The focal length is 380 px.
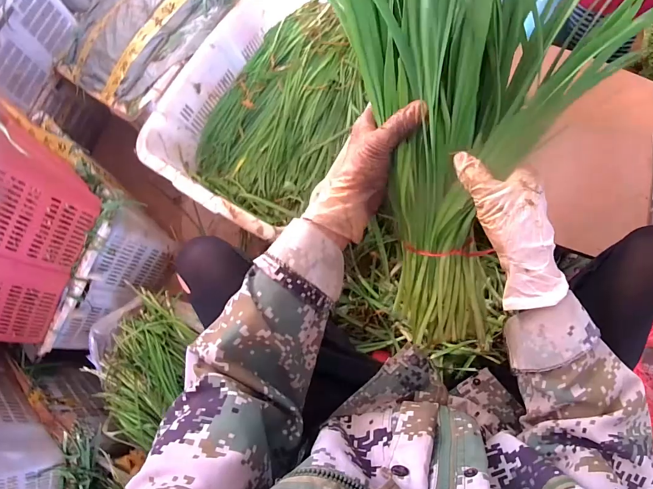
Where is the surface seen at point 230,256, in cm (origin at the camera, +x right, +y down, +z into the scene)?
(-12.6, 1.8, 48.6)

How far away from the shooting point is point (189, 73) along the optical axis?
0.758 meters

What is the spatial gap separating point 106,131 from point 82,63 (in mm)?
374

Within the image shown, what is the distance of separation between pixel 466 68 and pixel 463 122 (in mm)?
49

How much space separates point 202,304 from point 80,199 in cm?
40.3

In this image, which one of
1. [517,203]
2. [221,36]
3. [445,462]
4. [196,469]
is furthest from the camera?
[221,36]

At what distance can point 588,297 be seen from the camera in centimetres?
39.0

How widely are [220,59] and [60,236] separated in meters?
0.554

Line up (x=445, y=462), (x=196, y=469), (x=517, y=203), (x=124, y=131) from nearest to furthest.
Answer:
1. (x=196, y=469)
2. (x=445, y=462)
3. (x=517, y=203)
4. (x=124, y=131)

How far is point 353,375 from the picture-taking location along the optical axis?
503mm

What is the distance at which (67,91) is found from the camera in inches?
44.29

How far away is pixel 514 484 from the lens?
24.9 centimetres

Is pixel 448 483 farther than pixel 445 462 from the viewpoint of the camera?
No

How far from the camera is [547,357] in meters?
0.292

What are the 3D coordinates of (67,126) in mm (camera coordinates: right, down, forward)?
(-1103, -437, 1240)

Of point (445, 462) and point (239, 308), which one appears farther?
point (239, 308)

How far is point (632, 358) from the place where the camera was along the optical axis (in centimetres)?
33.0

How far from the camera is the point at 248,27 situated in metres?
0.827

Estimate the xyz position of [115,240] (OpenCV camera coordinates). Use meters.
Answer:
(-0.484, 0.008, 0.766)

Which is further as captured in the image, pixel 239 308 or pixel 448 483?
pixel 239 308

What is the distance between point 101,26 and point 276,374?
3.772ft

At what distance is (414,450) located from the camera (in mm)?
277

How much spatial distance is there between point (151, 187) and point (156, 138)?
0.444 m
